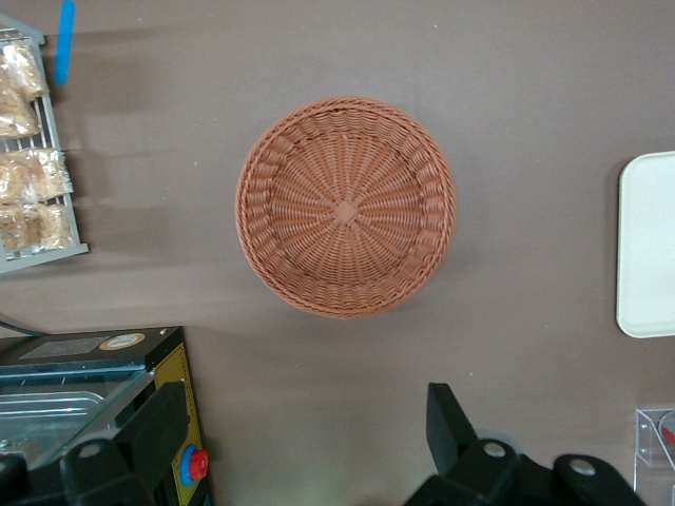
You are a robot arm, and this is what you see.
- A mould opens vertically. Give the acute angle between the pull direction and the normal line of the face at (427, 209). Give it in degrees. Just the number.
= 49
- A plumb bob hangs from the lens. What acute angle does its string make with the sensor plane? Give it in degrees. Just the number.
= 79
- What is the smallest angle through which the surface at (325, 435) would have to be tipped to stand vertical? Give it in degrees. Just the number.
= 90
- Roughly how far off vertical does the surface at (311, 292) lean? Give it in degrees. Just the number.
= 30
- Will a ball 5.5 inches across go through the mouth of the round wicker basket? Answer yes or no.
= yes
